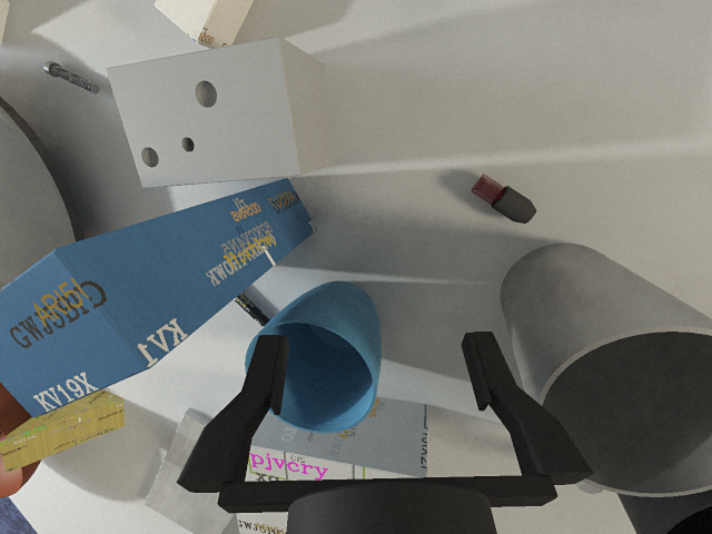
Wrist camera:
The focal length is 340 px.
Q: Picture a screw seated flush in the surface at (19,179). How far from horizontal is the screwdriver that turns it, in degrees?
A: 90°
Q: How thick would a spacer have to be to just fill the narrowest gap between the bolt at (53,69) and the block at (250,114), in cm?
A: 7 centimeters
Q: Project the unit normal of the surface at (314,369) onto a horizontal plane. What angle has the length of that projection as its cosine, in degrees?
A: 10°
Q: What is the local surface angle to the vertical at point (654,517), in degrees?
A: 1°
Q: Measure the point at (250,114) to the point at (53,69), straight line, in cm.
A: 18 centimeters
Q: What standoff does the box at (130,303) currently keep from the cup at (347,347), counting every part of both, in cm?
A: 3 centimeters
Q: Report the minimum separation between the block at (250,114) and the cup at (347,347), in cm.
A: 7 centimeters
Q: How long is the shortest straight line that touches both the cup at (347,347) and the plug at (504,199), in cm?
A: 9 centimeters
